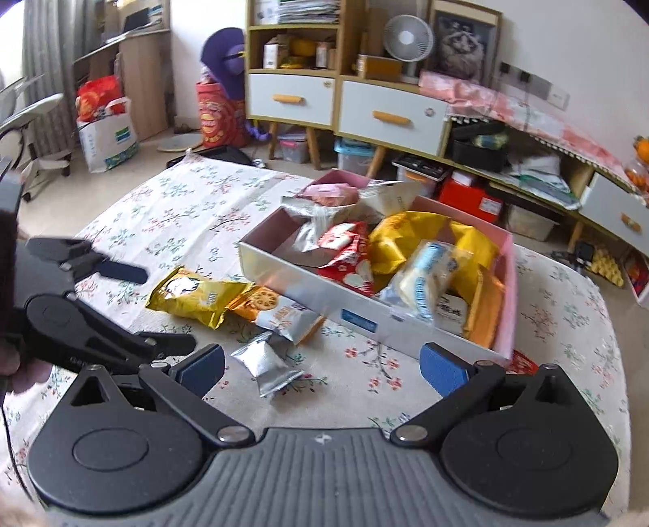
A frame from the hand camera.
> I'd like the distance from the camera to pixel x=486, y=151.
79.1 centimeters
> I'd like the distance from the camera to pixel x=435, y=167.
94.7 centimeters
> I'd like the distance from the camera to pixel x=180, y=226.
35.2 centimeters
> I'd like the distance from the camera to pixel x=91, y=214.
93.4 centimeters
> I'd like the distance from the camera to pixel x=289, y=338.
22.4 centimeters
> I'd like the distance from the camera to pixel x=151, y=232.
34.3 centimeters
